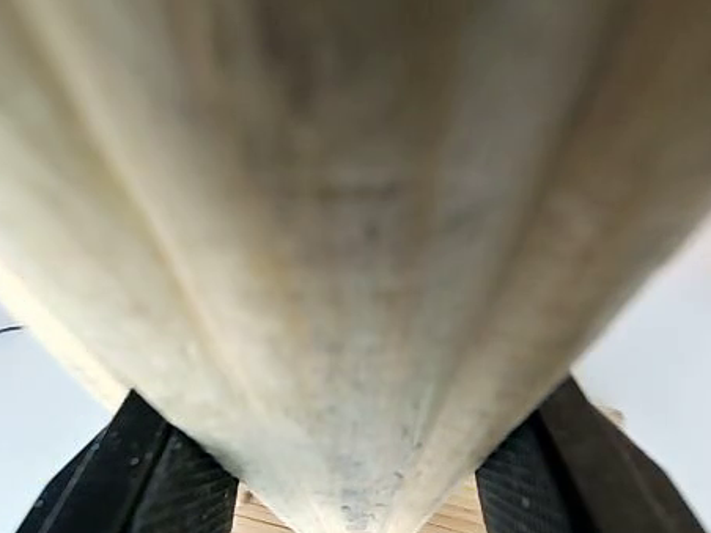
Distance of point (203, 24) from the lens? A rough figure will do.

About 0.03m.

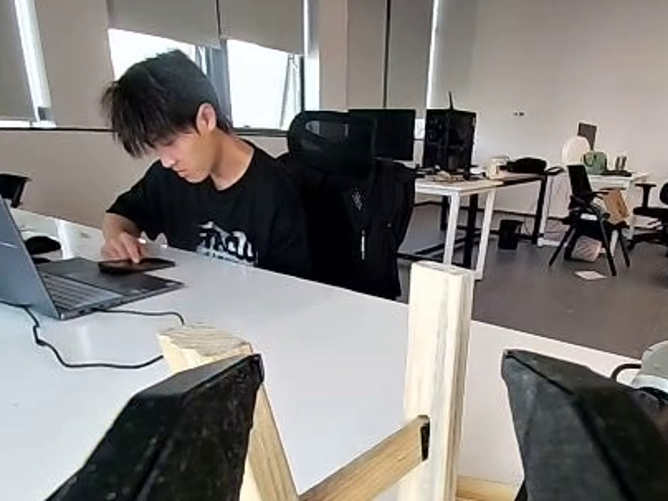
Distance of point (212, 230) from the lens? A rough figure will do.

About 1.15m.

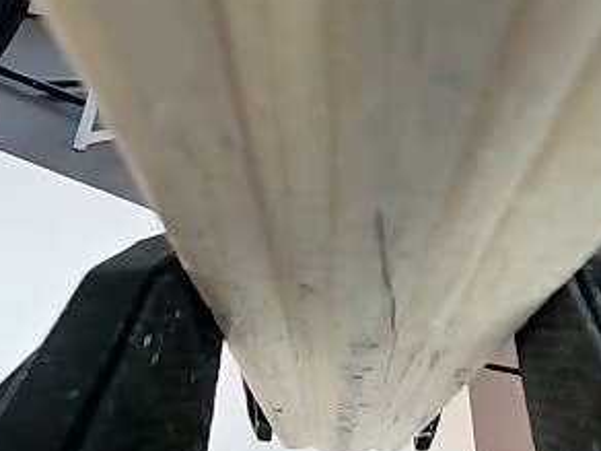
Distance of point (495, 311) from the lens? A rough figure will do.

About 0.07m.

